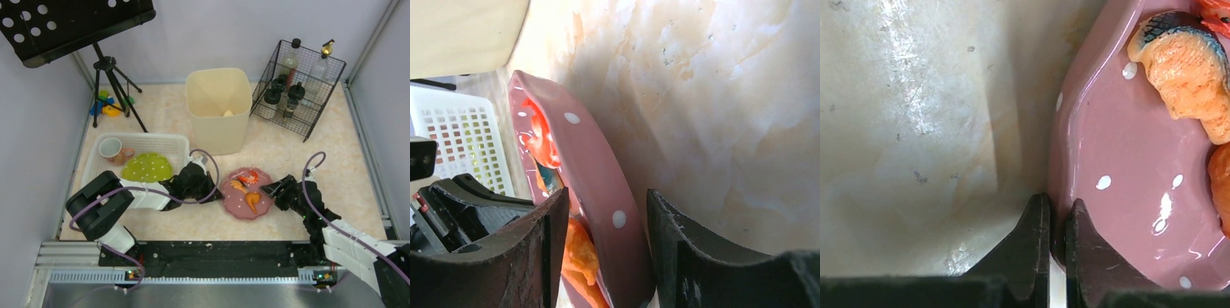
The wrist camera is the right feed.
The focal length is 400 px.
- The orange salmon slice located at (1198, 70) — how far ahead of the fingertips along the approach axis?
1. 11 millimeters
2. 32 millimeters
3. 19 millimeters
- 2. 32 millimeters
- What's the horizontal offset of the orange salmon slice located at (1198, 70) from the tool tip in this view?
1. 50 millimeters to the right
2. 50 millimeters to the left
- 1. 50 millimeters to the right
